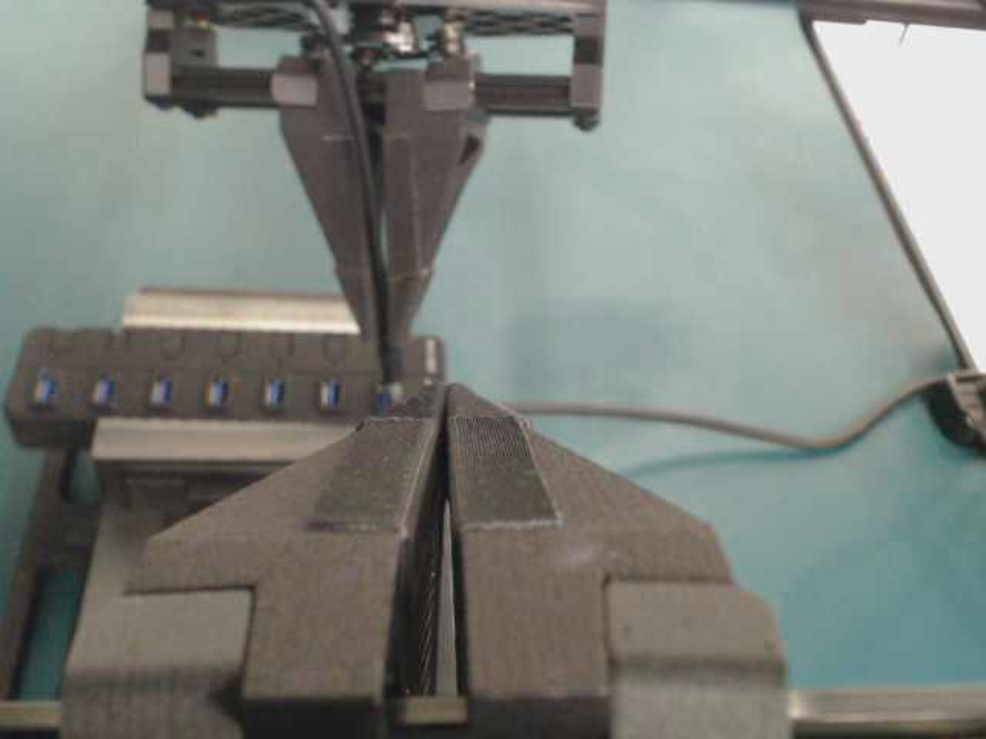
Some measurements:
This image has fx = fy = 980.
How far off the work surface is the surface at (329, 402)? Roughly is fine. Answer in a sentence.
It's 2 inches up.
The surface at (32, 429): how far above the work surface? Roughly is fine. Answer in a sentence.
Its height is 2 inches.
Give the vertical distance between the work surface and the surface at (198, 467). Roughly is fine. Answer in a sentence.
Its height is 2 inches.
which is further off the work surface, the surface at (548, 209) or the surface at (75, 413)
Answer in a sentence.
It's the surface at (75, 413).
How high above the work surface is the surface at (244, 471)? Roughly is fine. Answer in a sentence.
Its height is 2 inches.
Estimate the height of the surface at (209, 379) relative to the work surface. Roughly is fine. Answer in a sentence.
Its height is 2 inches.
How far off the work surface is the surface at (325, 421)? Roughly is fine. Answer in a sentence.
It's 2 inches up.
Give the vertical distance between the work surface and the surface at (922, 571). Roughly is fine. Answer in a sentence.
It's 0 inches up.
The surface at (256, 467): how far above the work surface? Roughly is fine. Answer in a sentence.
It's 2 inches up.
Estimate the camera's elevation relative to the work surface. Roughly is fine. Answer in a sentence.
The camera is at 14 inches.
